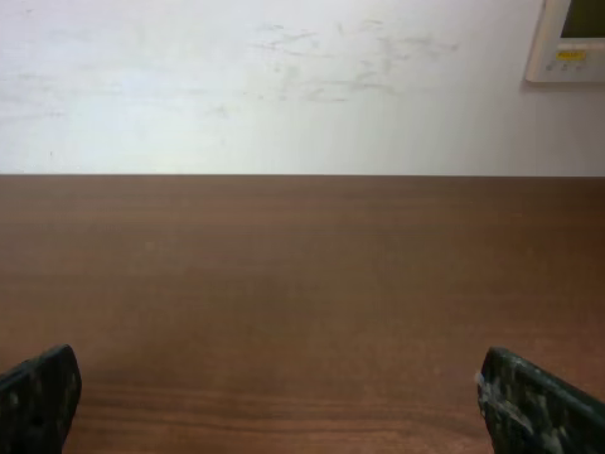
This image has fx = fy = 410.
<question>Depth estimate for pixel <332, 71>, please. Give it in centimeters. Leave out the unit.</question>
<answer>55.0</answer>
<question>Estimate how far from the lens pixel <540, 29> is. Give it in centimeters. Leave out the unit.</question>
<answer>52.5</answer>
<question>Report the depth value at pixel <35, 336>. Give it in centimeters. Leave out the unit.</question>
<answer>32.6</answer>
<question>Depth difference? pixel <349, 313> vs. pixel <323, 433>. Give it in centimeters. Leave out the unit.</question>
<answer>9.8</answer>
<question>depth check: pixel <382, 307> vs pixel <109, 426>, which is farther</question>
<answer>pixel <382, 307></answer>
